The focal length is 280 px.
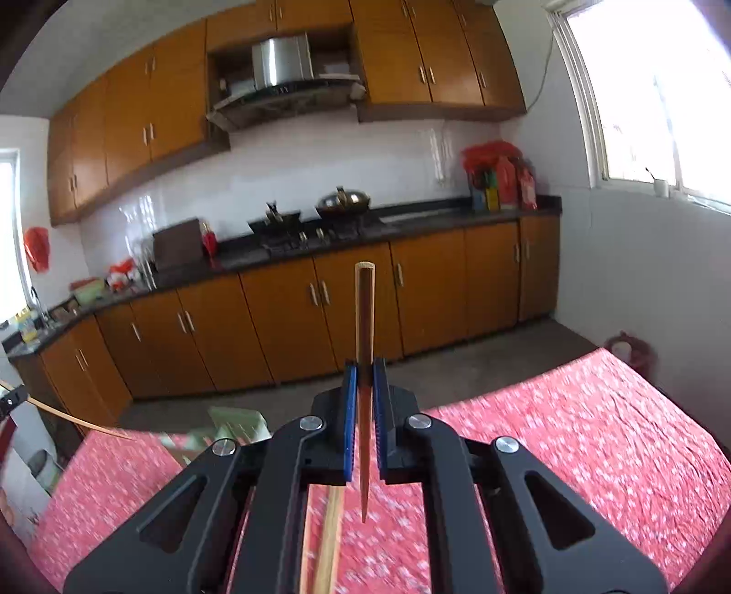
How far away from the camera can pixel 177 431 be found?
1.204 m

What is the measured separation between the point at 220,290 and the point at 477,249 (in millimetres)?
1370

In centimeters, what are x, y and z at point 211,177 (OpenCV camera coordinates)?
(-104.4, -81.5, 159.7)

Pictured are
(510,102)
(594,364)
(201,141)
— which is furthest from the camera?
(510,102)

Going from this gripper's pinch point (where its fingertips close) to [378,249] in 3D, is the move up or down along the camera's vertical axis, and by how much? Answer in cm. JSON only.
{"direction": "up", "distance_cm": 26.9}

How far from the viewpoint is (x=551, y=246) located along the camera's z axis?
4.950 ft

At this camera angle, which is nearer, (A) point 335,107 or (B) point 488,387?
(B) point 488,387

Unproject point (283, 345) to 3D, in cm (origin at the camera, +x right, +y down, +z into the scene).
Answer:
(-43.5, 25.7, 145.2)

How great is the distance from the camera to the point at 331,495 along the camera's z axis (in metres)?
0.305

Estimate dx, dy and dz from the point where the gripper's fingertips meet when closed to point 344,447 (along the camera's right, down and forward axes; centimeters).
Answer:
(-0.7, 0.6, -5.8)

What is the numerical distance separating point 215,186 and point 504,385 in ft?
6.992

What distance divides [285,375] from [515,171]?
6.220ft

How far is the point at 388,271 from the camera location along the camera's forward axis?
140.8cm

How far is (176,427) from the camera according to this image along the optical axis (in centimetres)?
122.8

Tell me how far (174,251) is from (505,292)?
2199mm

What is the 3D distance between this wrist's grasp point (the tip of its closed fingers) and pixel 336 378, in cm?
152.9

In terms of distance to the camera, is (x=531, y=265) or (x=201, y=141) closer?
(x=201, y=141)

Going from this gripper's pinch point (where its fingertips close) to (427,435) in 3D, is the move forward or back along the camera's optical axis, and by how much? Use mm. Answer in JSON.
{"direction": "back", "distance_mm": 58}

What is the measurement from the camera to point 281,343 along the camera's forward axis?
4.750 feet

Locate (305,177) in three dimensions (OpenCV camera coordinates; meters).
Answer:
(-0.390, -0.786, 1.707)

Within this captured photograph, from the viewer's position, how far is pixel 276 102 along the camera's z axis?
1241mm

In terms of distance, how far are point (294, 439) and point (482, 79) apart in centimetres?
204.8

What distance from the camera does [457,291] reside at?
150.9cm

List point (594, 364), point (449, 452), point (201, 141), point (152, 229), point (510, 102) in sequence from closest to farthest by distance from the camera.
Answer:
point (449, 452)
point (594, 364)
point (201, 141)
point (510, 102)
point (152, 229)

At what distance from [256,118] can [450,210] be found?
142.8cm

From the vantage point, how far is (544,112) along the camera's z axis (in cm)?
125.0
